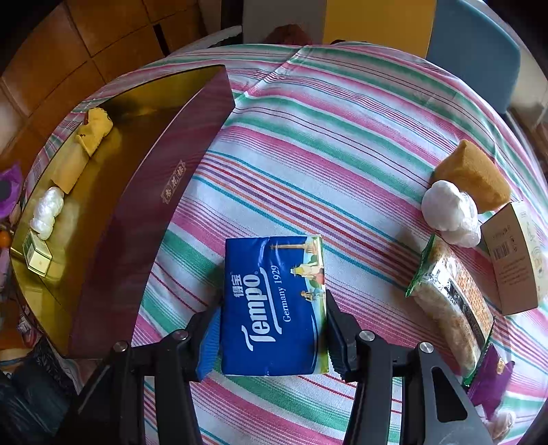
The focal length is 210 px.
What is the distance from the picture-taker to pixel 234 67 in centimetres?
25.7

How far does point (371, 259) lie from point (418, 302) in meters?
0.045

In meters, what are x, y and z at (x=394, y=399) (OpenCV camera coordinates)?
(0.082, 0.107, 0.091)

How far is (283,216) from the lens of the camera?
0.476 ft

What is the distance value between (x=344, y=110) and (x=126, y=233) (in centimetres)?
23.1

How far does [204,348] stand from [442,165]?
0.218 meters

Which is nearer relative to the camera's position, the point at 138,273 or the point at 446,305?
the point at 446,305

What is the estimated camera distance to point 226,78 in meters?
0.162

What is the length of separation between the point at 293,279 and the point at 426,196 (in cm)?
11.5

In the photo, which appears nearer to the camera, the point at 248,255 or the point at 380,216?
the point at 248,255

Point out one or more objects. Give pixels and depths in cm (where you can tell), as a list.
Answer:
- brown carton (513,260)
- white plastic wad (450,214): 10.0 cm
- orange sponge (472,175)
- blue Tempo tissue pack (274,305): 9.7 cm
- purple packet (489,380)
- long cracker packet (452,301)

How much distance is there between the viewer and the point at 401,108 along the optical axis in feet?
0.630

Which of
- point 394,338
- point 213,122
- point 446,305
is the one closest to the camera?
point 446,305

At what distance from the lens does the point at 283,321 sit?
94mm

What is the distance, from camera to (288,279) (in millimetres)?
102

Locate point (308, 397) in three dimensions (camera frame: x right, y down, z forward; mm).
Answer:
(22, 95, 98)

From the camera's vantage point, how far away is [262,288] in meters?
0.101

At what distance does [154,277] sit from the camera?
0.426 feet
